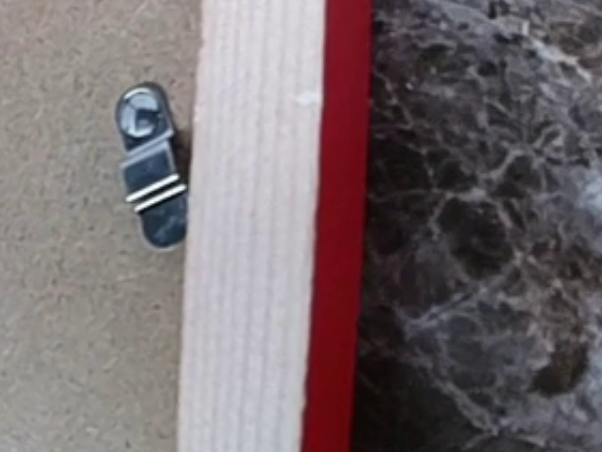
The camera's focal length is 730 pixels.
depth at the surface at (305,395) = 7.9 centimetres
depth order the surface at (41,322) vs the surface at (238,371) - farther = The surface at (41,322)
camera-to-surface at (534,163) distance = 9.1 centimetres
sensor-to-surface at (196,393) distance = 8.2 centimetres
